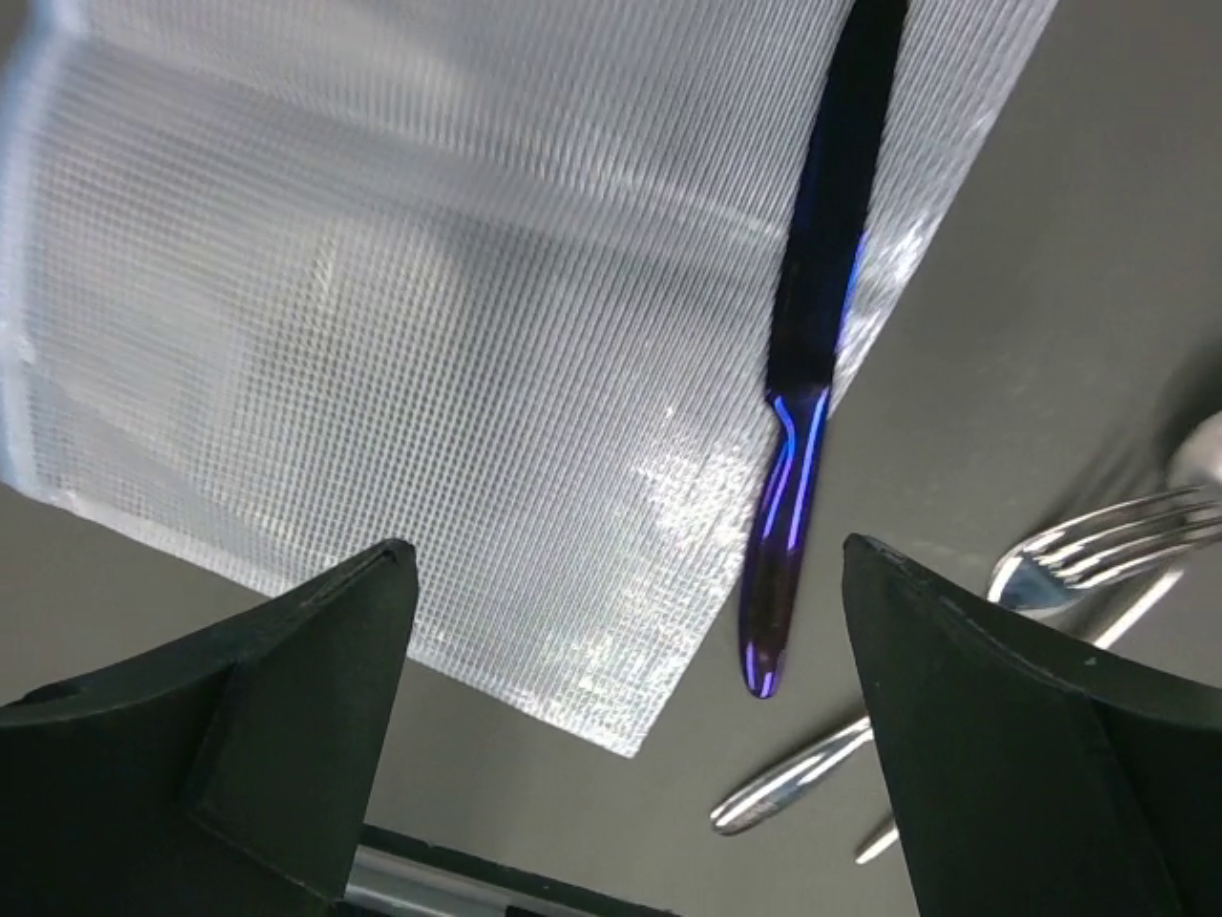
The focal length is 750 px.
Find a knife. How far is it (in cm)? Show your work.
Pixel: (846, 138)
Edge pixels: (770, 337), (834, 349)
Apparent span = √((834 − 770)² + (349 − 337)²) = 65 px
Actual span ≈ 1.7 cm
Distance from the camera = focal length × actual span / apparent span = 750 × 1.7 / 65 = 19.6 cm
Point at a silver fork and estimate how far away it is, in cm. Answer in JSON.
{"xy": [1054, 568], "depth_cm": 21.7}
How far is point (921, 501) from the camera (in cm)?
21.7
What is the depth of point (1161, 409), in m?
0.20
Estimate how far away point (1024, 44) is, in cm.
17.1
